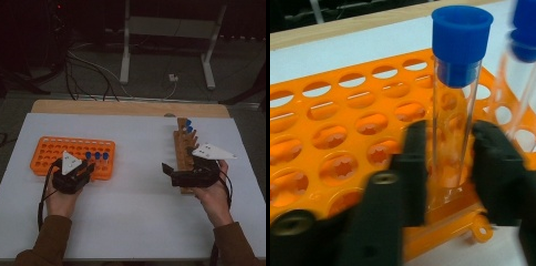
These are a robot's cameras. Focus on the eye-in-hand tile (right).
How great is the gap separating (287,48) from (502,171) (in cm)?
30.1

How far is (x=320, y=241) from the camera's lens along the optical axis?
0.06 meters

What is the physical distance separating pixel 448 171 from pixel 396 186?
25 millimetres

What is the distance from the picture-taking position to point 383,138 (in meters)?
0.13

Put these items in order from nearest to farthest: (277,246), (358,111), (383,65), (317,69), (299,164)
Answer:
(277,246) < (299,164) < (358,111) < (383,65) < (317,69)

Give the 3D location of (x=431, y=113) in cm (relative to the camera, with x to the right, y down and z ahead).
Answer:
(1.6, -1.1, 13.3)

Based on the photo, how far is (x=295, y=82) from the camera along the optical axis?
6.44 inches

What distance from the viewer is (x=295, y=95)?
0.15 meters

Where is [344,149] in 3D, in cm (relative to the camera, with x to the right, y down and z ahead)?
(-2.8, 0.8, 12.3)

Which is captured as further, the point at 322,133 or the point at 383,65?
the point at 383,65

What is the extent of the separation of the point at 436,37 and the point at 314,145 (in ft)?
0.31

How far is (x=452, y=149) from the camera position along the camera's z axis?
0.261ft

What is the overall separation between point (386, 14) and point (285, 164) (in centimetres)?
35.3

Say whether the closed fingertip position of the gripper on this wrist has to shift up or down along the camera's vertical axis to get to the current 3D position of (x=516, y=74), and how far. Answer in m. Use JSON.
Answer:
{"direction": "up", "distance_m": 0.028}

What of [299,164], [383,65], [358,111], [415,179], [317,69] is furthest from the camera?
[317,69]

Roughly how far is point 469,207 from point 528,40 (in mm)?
61

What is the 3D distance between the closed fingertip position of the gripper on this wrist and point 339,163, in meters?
0.05

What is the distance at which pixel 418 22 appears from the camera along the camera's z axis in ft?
1.08

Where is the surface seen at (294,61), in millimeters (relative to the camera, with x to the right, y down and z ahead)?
(-116, -78, 275)

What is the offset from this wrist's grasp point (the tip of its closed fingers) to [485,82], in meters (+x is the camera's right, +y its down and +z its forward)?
(0.033, -0.041, 0.043)

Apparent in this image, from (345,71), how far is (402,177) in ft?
0.38

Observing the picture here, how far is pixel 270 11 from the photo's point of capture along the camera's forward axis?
139.1 cm

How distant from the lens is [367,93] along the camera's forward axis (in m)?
0.15

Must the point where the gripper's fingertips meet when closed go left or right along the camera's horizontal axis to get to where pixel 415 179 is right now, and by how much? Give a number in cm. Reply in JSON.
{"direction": "left", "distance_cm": 1.8}

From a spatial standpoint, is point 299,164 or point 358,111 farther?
point 358,111

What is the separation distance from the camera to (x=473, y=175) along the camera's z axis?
8.7cm

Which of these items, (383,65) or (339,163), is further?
(383,65)
